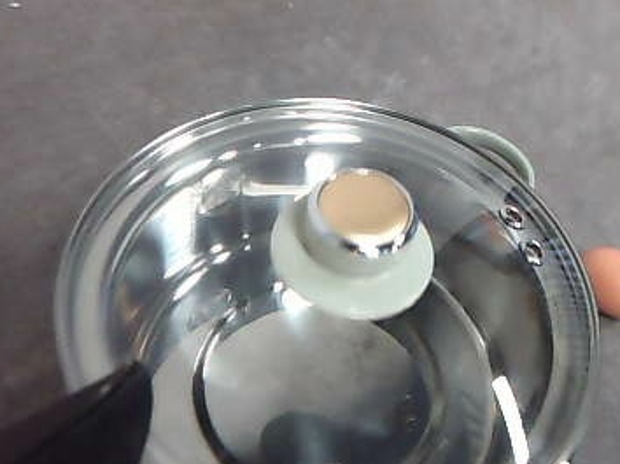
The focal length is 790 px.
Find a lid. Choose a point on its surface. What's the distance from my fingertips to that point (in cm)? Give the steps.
Where the fingertips would meet: pixel (418, 384), depth ≈ 13.3 cm
Lid: pixel (354, 309), depth ≈ 32.2 cm
Forward = object depth - fingertip depth = 32.2 - 13.3 = 18.9 cm
Right of the fingertips ≈ -2.6 cm
Down from the fingertips ≈ 0.8 cm
Straight-line distance = √(forward² + right² + down²) = √(18.9² + (-2.6)² + 0.8²) = 19.1 cm
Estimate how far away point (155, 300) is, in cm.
39.6
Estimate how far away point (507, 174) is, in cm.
43.8
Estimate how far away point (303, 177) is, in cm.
43.4
